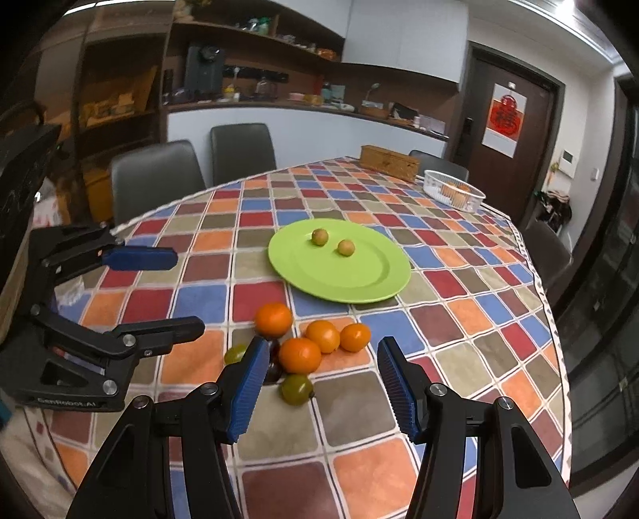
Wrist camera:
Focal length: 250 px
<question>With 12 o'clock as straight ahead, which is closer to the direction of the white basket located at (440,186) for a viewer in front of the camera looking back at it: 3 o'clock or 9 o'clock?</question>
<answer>9 o'clock</answer>
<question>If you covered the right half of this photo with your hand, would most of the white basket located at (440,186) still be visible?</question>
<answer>no</answer>
